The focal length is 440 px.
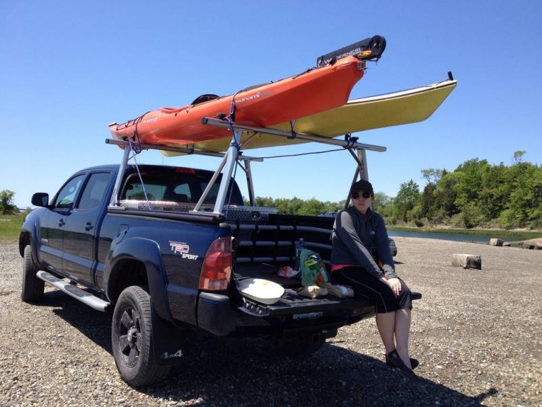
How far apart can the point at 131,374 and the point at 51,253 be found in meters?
2.77

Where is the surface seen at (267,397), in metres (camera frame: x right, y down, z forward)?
(-0.03, 1.61, 3.63)

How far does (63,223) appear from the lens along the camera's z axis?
5355 millimetres

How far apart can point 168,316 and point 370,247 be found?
1.86m

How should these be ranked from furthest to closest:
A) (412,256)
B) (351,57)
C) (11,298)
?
(412,256) → (11,298) → (351,57)

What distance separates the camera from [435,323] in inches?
247

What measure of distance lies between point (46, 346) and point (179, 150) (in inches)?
103

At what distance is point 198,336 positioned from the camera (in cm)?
512

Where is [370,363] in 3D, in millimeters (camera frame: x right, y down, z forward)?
(1032, 1665, 4555)

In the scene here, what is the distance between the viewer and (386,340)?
358 centimetres

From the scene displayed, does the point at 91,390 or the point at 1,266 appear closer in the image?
the point at 91,390

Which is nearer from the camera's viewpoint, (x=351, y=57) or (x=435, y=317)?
(x=351, y=57)

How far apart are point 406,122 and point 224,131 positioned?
1718 millimetres

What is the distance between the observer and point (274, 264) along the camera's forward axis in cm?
448

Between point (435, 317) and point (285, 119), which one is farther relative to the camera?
point (435, 317)

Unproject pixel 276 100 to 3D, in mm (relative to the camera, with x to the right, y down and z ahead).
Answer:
(41, -838, 3578)

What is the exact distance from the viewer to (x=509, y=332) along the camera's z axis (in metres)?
5.97

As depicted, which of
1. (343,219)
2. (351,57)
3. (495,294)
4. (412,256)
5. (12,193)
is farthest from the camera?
(12,193)

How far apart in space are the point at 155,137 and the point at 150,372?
8.11 feet

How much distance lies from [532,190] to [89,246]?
7796 cm

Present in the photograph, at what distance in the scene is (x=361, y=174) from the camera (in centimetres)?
469

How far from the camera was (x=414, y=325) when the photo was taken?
20.0ft

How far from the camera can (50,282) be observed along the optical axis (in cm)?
532
